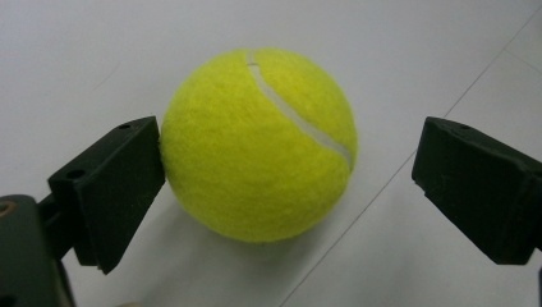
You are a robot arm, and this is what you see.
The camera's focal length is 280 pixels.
Which of these is closer to the viewer: the spot at pixel (496,85) or the spot at pixel (155,97)?
spot at pixel (155,97)
Who's closer to the camera, the spot at pixel (191,132) or the spot at pixel (247,255)?
spot at pixel (191,132)
Depth ordering question: the spot at pixel (237,39) in front of the spot at pixel (51,159) relative to the camera? True or false?
False
The spot at pixel (247,255) is how far from the spot at pixel (141,42) in metres?
0.129
depth of the spot at pixel (141,42)
[metres]
0.156
